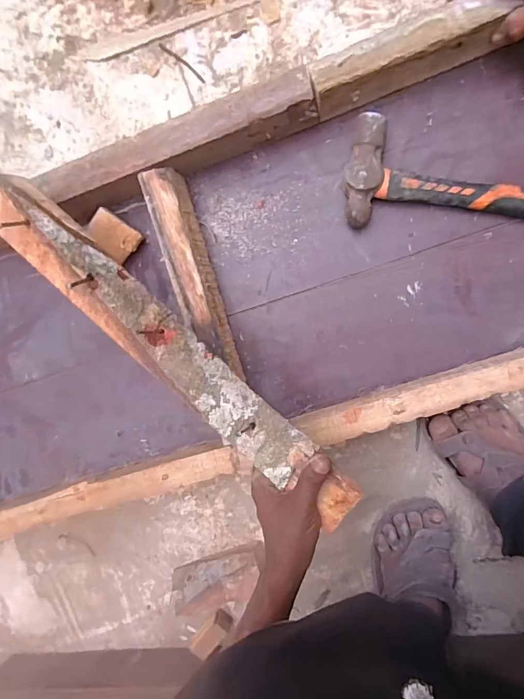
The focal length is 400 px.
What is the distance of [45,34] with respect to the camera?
0.594m

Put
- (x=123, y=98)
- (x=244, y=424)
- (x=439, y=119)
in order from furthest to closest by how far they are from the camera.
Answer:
(x=123, y=98), (x=439, y=119), (x=244, y=424)

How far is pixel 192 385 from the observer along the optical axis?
419 mm

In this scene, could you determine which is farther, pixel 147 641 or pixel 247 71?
pixel 147 641

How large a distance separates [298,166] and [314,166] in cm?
2.1

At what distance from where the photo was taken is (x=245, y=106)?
471 millimetres

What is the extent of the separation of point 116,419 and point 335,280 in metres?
0.363

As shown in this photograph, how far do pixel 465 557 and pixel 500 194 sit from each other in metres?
0.482

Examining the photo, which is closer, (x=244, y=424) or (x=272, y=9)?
(x=244, y=424)

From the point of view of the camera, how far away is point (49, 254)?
1.501 feet

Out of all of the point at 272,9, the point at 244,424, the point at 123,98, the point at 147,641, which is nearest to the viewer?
the point at 244,424

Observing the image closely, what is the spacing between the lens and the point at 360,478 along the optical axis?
21.38 inches

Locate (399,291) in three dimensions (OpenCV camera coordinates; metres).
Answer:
(0.179, -0.071, 0.495)

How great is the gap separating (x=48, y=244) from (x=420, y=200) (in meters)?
0.408

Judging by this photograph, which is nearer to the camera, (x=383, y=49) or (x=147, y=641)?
(x=383, y=49)

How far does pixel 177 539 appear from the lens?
24.33 inches

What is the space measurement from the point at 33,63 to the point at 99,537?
0.673 m

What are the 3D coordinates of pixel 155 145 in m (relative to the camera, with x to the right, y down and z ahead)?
(-0.113, -0.225, 0.487)

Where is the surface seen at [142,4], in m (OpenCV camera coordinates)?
(-0.141, -0.426, 0.557)

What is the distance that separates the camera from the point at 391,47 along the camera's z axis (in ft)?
1.402

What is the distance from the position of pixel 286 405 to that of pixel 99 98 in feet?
1.554

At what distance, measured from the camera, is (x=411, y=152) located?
0.481m

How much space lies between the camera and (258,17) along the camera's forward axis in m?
0.529
